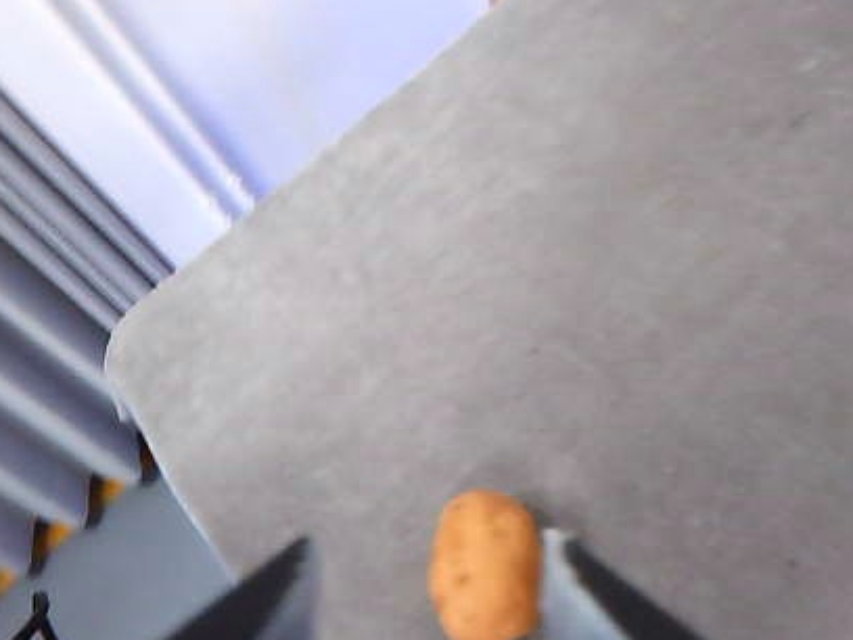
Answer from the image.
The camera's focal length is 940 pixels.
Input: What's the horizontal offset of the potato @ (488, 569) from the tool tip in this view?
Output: right 2.5 centimeters
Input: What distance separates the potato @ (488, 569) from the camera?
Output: ~50.2 centimeters
